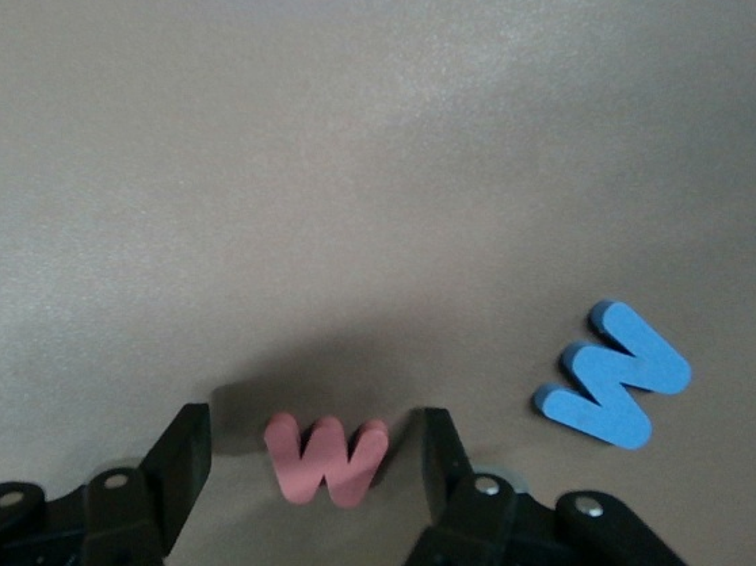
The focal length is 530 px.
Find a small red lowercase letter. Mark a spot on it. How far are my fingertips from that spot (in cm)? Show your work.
Where the fingertips would meet: pixel (315, 445), depth ~ 16.4 cm
Small red lowercase letter: pixel (324, 456), depth ~ 15.0 cm
Forward = object depth - fingertip depth = 15.0 - 16.4 = -1.4 cm
Right of the fingertips ~ 0.4 cm
Down from the fingertips ~ -0.2 cm
Distance = sqrt(forward**2 + right**2 + down**2) = sqrt((-1.4)**2 + 0.4**2 + (-0.2)**2) = 1.5 cm
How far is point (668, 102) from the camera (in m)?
0.149
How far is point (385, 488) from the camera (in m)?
0.159
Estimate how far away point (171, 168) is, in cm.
15.3
